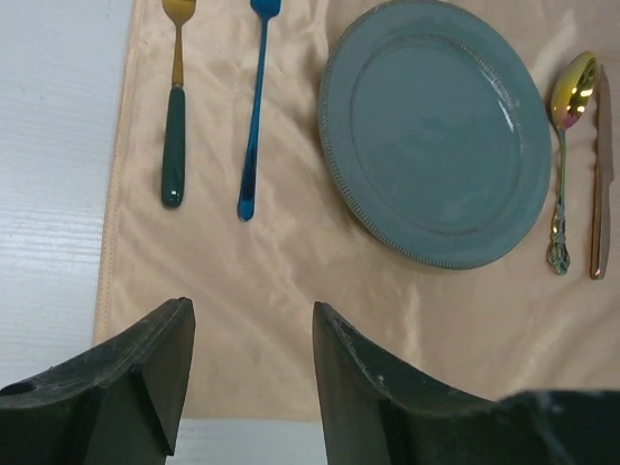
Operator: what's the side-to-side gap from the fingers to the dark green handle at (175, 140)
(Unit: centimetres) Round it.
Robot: Just about 6 centimetres to the left.
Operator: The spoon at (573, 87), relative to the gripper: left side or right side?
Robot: Looks like right.
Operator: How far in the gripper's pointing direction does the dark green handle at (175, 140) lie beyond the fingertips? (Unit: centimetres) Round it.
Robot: Roughly 16 centimetres.
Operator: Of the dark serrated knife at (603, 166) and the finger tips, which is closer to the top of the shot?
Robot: The dark serrated knife at (603, 166) is closer to the top edge than the finger tips.
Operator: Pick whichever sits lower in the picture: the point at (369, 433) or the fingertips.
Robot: In the picture, the point at (369, 433) appears lower than the fingertips.
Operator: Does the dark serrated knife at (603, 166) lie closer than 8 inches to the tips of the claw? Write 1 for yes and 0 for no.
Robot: 0
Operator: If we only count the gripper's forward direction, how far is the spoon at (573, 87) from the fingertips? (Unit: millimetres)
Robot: I'd say 291 millimetres.
